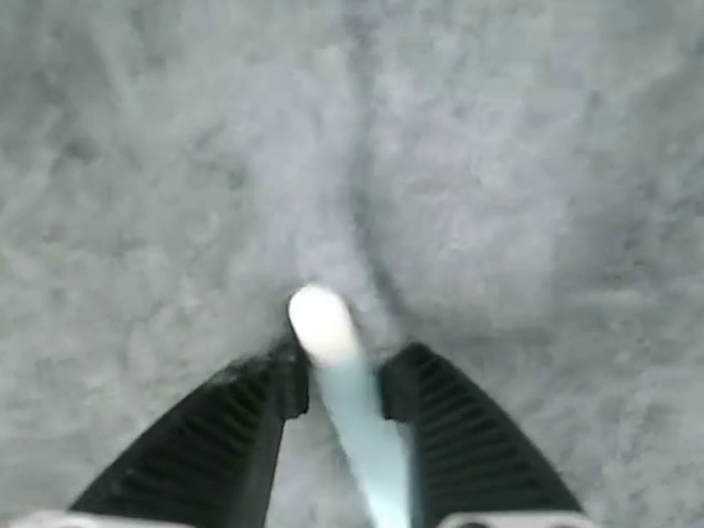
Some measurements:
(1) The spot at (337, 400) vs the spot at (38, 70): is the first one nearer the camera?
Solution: No.
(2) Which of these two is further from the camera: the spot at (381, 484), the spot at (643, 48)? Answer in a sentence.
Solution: That would be the spot at (381, 484).
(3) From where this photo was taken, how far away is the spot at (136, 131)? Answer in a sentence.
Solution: It's 10.2 centimetres away.
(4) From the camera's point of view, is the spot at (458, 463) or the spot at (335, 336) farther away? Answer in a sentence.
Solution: That would be the spot at (335, 336).
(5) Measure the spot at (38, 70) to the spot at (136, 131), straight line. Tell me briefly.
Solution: Estimated: 1.8 centimetres.
